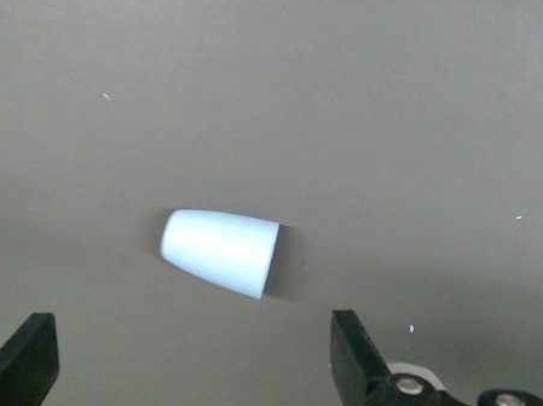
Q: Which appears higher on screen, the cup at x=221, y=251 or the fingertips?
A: the cup at x=221, y=251
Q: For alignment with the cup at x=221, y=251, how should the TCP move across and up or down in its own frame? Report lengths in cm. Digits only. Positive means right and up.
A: (0.7, -4.4)
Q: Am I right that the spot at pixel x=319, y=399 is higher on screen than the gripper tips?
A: no
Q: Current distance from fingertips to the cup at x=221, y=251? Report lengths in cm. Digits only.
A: 27.9
